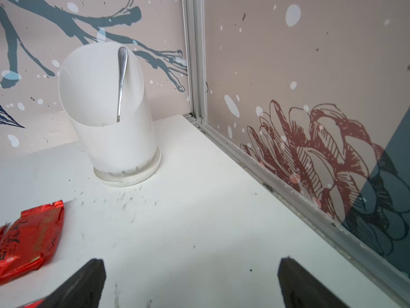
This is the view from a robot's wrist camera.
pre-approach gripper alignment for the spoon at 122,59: left 4.1 inches and up 3.7 inches
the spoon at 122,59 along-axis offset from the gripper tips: 9.9 inches
